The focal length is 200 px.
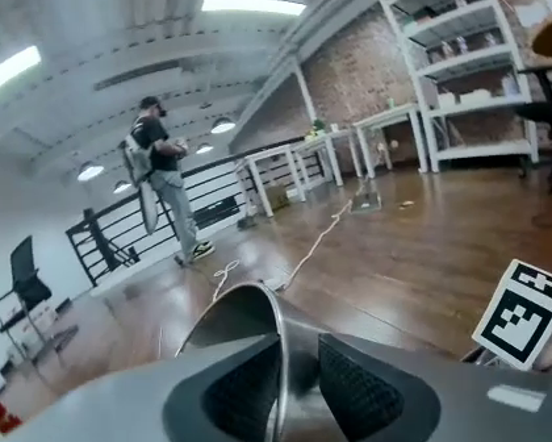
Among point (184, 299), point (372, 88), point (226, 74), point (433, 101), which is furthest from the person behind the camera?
point (226, 74)

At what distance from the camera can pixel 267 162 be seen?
9.091 feet

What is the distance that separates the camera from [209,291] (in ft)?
3.401

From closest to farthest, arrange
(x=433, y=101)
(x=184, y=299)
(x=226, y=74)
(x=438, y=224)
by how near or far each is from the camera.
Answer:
(x=438, y=224) < (x=184, y=299) < (x=433, y=101) < (x=226, y=74)

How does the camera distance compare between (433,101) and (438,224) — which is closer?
(438,224)

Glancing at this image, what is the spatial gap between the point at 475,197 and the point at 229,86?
209.87 inches

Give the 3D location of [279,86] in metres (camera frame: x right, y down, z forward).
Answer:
(0.019, -3.010, 4.022)

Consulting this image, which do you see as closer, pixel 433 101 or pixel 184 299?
pixel 184 299

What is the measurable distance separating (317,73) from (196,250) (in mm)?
3466

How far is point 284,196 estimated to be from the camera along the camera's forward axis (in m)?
2.866

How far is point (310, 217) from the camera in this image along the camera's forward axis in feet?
5.538

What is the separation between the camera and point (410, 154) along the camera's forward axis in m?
2.368

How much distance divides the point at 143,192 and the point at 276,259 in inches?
52.31

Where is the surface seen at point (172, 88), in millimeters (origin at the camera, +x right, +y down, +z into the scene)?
(-1920, -2429, 3153)

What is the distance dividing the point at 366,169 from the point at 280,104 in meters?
2.550

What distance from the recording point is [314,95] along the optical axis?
3329mm

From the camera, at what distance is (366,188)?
76.53 inches

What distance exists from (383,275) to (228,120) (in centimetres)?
464.6

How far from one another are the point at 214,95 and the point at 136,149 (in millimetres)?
3703

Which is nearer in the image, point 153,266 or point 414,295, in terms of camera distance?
point 414,295

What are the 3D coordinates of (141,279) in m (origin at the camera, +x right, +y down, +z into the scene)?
(-1.534, 0.629, 1.988)

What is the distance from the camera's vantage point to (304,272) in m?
0.850

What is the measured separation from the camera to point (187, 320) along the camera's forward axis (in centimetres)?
83.2
